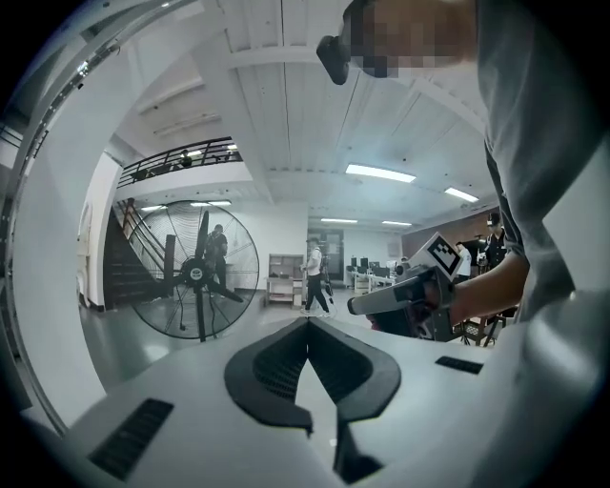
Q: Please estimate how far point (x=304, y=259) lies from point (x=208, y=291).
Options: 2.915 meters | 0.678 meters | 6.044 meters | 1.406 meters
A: 2.915 meters
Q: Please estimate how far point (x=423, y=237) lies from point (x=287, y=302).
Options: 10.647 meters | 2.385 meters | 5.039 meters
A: 5.039 meters
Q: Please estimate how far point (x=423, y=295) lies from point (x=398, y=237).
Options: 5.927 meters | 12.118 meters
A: 5.927 meters
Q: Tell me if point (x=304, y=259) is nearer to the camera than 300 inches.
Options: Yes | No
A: Yes
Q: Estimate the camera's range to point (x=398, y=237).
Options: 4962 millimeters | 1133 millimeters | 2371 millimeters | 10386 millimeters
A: 4962 millimeters
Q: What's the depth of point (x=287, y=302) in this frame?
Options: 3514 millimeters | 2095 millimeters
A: 3514 millimeters
